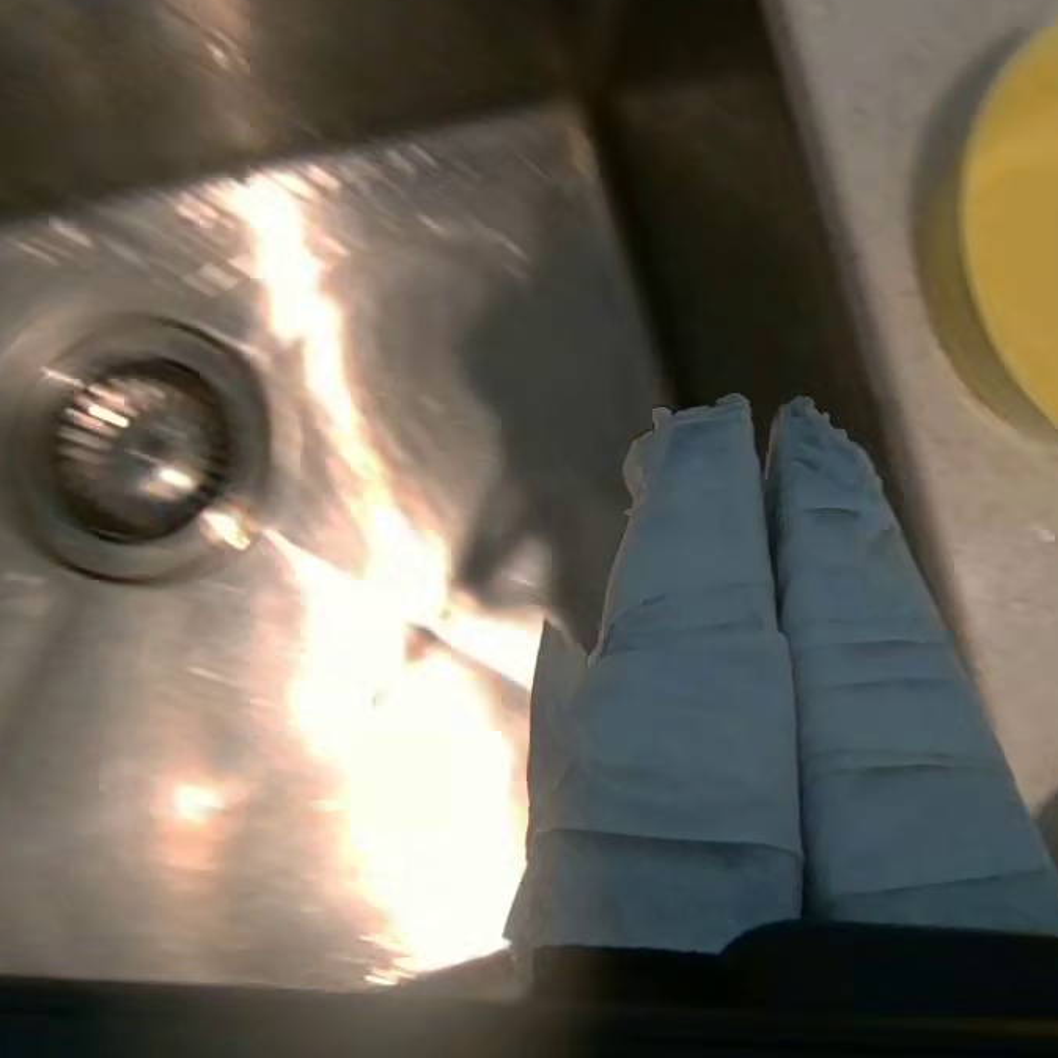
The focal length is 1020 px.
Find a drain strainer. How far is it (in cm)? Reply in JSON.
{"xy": [139, 423], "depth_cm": 45.3}
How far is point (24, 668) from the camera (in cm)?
43.9
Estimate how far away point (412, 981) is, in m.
0.452
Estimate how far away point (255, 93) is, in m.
0.393
